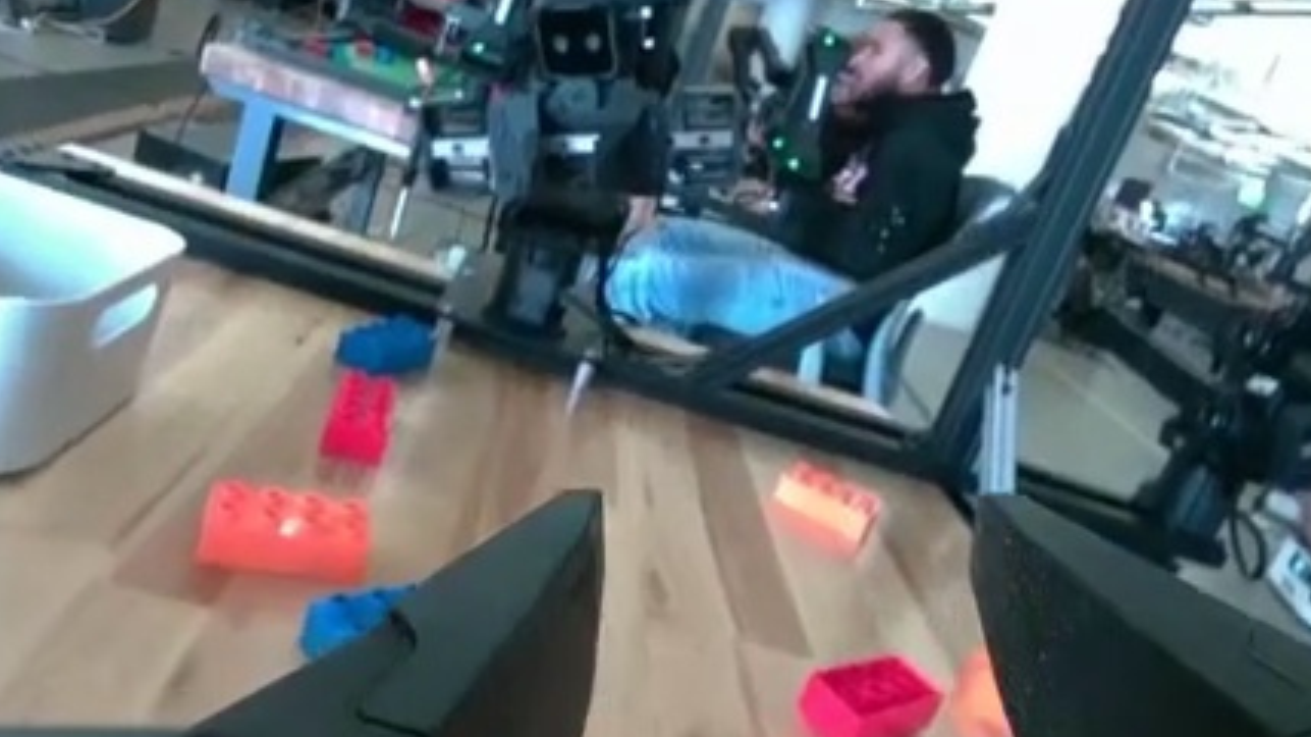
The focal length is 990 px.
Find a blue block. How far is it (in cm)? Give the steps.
Pixel: (331, 610)
Endpoints: (300, 639), (399, 585)
Size in pixels = sqrt((399 - 300)**2 + (639 - 585)**2) = 113 px
True size ~ 4.0 cm
Distance = focal length * true size / size in pixels = 990 * 4.0 / 113 = 35.0 cm
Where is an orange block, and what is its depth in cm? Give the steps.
Pixel: (820, 503)
Endpoints: (777, 485), (870, 531)
Size in pixels = sqrt((870 - 777)**2 + (531 - 485)**2) = 104 px
True size ~ 6.8 cm
Distance = focal length * true size / size in pixels = 990 * 6.8 / 104 = 64.7 cm
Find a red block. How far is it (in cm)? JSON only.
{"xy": [869, 701], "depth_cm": 43.6}
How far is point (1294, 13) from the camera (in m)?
3.96
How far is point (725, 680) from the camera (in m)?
0.45
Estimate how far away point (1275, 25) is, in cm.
402.9
